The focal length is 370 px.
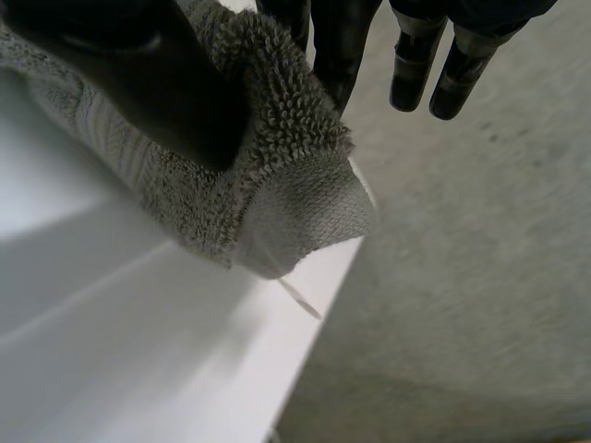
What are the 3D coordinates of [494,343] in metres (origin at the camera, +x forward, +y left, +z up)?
(0.664, -0.372, -0.231)

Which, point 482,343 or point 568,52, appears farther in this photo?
point 482,343

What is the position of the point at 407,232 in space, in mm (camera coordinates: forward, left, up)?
(652, -206, -24)

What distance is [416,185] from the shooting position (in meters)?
0.621

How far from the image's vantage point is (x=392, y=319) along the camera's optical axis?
0.722 m

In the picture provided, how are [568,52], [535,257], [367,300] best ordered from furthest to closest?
[367,300] > [535,257] > [568,52]

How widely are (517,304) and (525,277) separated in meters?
0.053

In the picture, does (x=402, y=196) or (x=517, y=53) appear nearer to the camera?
(x=517, y=53)

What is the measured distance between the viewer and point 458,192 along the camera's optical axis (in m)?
0.600

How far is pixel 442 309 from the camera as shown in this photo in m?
0.678

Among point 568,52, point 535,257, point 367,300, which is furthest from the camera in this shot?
point 367,300

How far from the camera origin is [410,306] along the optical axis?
700 mm

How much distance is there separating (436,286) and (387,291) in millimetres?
90

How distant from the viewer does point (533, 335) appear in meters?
0.634

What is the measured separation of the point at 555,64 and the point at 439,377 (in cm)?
58.6

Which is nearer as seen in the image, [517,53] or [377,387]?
[517,53]

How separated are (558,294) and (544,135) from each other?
268mm

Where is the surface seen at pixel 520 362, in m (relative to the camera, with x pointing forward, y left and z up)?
(0.659, -0.417, -0.263)

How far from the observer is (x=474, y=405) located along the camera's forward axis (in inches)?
28.46

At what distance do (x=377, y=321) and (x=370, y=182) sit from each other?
29.1cm

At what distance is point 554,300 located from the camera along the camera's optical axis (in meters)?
0.602

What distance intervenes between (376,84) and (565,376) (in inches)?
23.96

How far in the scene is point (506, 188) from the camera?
1.882 ft
